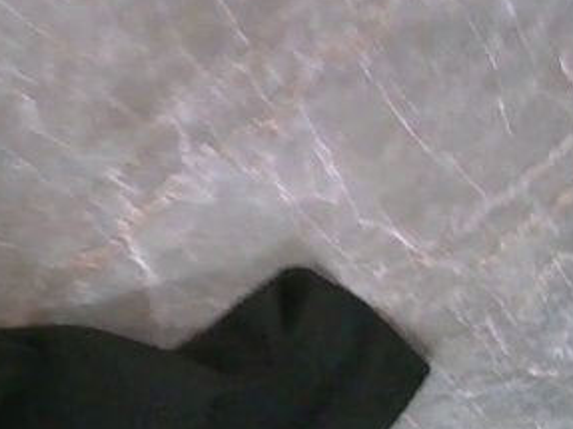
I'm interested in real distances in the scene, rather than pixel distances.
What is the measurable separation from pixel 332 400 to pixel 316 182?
62mm

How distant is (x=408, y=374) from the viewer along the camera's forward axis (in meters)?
0.213

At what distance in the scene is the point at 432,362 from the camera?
0.213 meters

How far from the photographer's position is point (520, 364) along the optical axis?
205mm

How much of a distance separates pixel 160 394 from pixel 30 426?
4.7 cm

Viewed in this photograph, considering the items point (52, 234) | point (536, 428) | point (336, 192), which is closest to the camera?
point (536, 428)

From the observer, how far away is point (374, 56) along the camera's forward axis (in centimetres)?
22.2

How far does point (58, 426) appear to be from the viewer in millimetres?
223

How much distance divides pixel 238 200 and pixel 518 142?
0.081 m

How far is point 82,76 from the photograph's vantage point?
0.258 m

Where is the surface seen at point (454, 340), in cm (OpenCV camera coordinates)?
(4.5, 3.4, 21.2)

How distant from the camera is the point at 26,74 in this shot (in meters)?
0.266

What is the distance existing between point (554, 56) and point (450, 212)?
0.047m

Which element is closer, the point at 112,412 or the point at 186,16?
the point at 112,412

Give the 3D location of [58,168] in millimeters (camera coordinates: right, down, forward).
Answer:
(-77, -15, 261)

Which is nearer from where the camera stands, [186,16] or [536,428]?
[536,428]

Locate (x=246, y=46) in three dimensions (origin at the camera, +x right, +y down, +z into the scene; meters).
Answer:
(-0.012, -0.050, 0.236)

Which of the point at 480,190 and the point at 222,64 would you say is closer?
the point at 480,190

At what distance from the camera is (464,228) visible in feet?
0.693

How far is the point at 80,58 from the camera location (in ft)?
0.847

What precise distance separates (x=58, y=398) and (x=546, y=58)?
0.165m

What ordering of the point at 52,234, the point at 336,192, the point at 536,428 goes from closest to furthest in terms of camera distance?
the point at 536,428 → the point at 336,192 → the point at 52,234

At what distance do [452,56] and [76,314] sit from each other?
14.3cm
